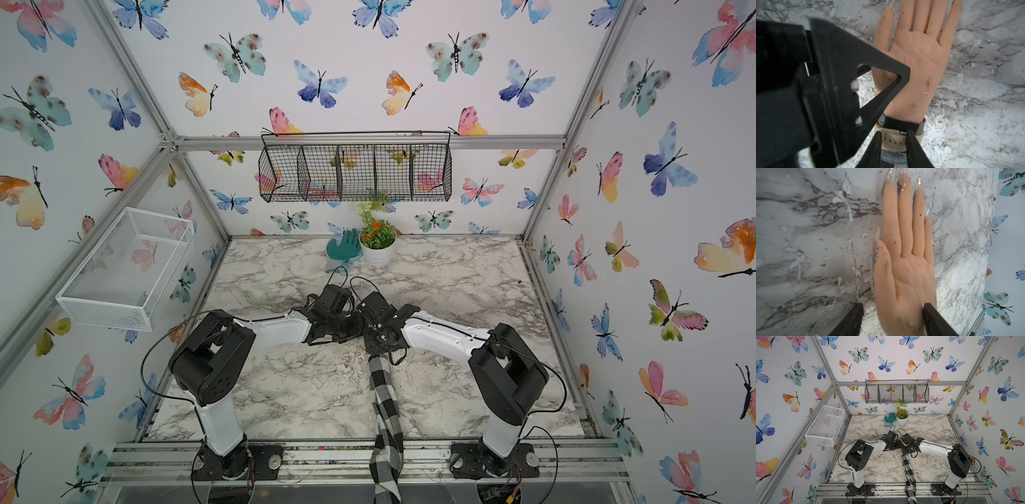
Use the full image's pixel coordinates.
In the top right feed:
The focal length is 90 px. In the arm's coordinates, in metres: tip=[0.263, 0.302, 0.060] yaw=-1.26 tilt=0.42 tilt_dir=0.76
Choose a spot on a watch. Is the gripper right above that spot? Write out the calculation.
Watch: pixel (891, 146)
Going straight down, the gripper lands at: (898, 114)
Error right in the image ≈ 0.000 m
Error up in the image ≈ -0.009 m
Image right, in the arm's axes = (cos(yaw), sin(yaw)) = (cos(-1.26), sin(-1.26)) = (0.306, -0.952)
Image up, in the arm's axes = (-sin(yaw), cos(yaw)) = (0.952, 0.306)
Move = error right × image right + error up × image up = 0.000 × (0.306, -0.952) + (-0.009) × (0.952, 0.306) = (-0.009, -0.003) m
Goal = tip + move = (0.263, 0.302) + (-0.009, -0.003) = (0.254, 0.299) m
Length of the move = √((-0.009)² + (-0.003)²) = 0.009 m
Lined up (within 0.02 m)? 0.009 < 0.02, so yes
